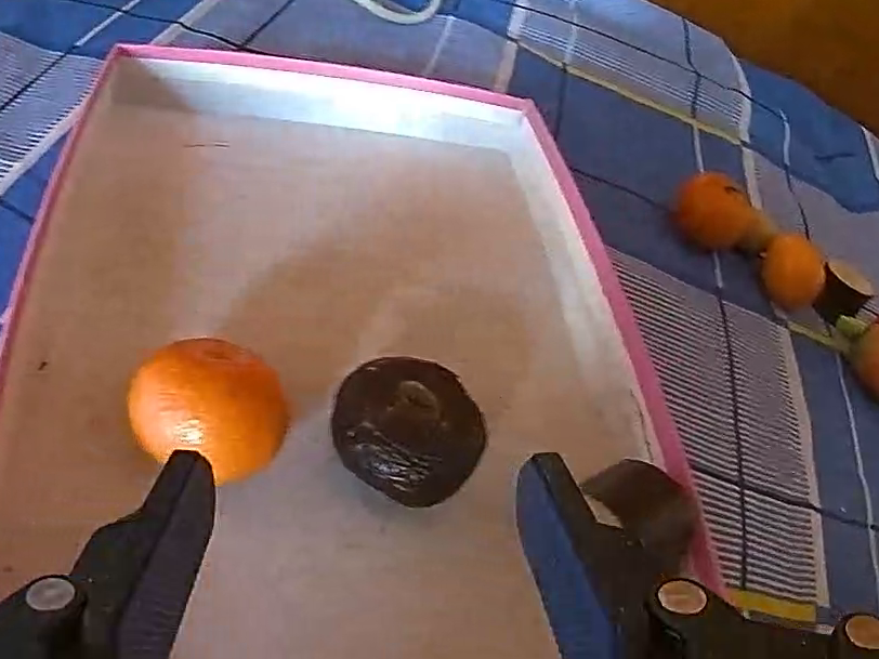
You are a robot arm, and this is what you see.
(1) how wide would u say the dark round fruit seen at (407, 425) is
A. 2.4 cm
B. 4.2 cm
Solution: B
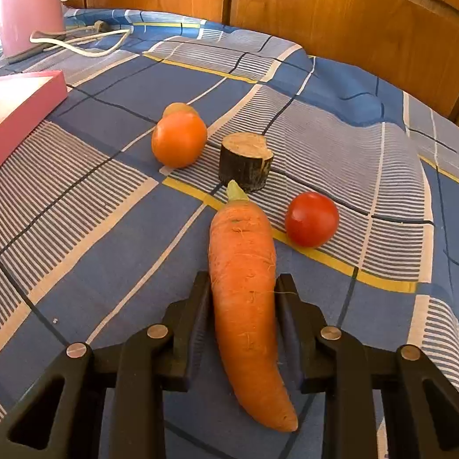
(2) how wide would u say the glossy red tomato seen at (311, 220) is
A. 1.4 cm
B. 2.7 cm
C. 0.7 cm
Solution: B
